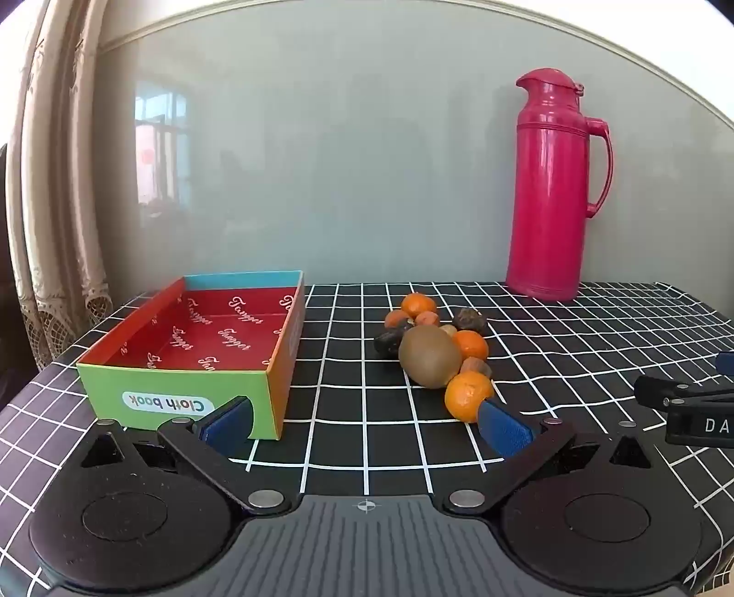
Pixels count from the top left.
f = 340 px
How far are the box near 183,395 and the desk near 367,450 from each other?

Roughly 132 mm in a straight line.

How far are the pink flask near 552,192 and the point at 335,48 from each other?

Roughly 433 mm in a straight line.

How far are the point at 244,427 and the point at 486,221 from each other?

Roughly 571 mm in a straight line.

